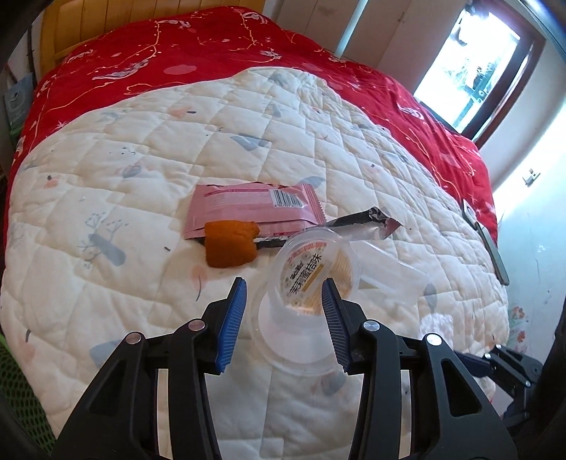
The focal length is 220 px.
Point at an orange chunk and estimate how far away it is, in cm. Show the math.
Location: (230, 248)
Opposite edges: (203, 244), (255, 244)
Size in pixels = 255 - 203 = 52 px
Real size ≈ 4.1 cm
Distance from the camera = focal length · real size / size in pixels = 220 · 4.1 / 52 = 17.3 cm
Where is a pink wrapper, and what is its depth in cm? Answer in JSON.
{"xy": [255, 205], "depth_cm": 18.9}
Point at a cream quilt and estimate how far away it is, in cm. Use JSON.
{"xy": [106, 212], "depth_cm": 15.0}
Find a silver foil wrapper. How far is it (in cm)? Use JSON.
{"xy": [368, 221], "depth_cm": 15.4}
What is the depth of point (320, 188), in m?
0.251
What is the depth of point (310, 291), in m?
0.150
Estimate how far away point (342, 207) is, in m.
0.243
